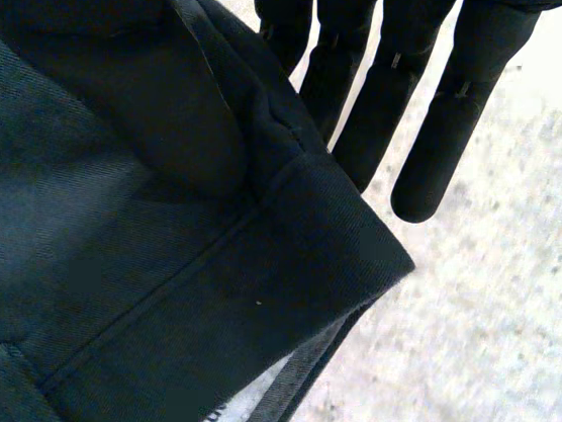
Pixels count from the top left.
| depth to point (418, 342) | 0.495m. |
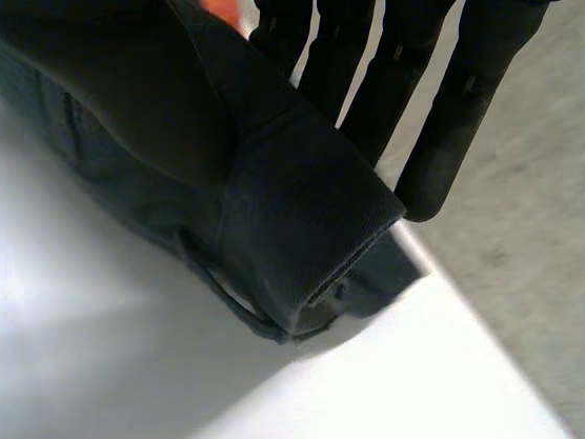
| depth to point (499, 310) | 0.589m. |
